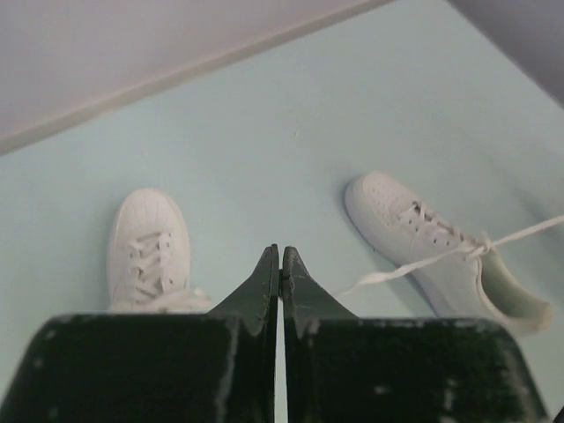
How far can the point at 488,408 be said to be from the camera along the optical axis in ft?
0.097

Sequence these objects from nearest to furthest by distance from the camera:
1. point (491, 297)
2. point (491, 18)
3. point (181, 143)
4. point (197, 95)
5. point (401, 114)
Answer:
1. point (491, 297)
2. point (181, 143)
3. point (197, 95)
4. point (401, 114)
5. point (491, 18)

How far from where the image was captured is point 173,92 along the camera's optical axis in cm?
54.5

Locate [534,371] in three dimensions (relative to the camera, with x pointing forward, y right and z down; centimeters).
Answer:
(46.9, 34.3, 21.6)

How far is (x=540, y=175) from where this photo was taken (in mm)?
607

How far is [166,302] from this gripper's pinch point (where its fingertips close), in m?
0.211

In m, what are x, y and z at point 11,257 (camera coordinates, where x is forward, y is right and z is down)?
(0.415, -0.334, 0.053)

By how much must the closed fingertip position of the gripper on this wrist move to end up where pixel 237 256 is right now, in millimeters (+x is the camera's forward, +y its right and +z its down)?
(312, -62, 38)

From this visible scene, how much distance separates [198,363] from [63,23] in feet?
1.629

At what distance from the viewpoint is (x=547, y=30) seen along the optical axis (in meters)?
0.708

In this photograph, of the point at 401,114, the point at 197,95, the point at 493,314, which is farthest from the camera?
the point at 401,114

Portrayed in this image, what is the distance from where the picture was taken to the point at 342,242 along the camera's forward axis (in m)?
0.494

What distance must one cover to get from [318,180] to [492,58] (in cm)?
50.4

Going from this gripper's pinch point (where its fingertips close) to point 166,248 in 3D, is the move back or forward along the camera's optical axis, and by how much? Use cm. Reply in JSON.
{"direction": "forward", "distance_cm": 22.7}

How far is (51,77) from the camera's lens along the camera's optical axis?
1.430 ft

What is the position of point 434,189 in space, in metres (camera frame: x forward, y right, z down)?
(0.557, 0.242, -0.041)

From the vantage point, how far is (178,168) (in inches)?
19.53

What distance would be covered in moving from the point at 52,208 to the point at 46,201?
0.014 metres

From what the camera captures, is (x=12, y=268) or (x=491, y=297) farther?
(x=491, y=297)

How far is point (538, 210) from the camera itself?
0.577 metres

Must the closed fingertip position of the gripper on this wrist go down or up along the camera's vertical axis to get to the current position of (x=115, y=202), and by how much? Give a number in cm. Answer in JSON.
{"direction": "up", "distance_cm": 3.4}

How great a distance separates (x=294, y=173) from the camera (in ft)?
1.721

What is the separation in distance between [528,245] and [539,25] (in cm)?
49.7

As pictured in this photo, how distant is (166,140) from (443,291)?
1.429 feet

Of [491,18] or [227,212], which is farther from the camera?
[491,18]

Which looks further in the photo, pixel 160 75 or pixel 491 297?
pixel 160 75

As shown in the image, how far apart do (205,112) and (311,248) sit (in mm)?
269
